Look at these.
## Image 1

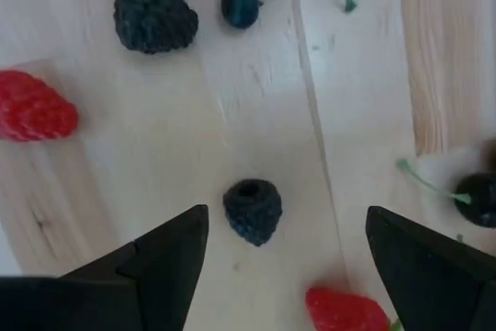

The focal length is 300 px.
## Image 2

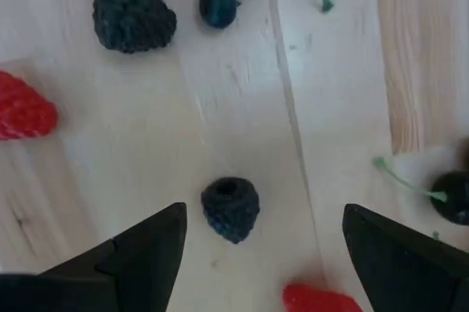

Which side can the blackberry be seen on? left
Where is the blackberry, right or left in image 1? left
